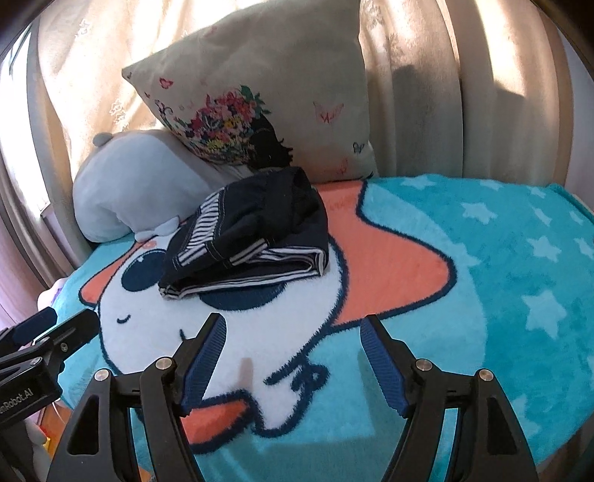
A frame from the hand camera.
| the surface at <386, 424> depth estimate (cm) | 9.7 |
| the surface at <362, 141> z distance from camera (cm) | 31.0 |
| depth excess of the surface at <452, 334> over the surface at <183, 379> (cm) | 7.0 |
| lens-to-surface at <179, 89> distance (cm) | 24.0 |
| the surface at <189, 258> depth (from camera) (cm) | 19.8 |
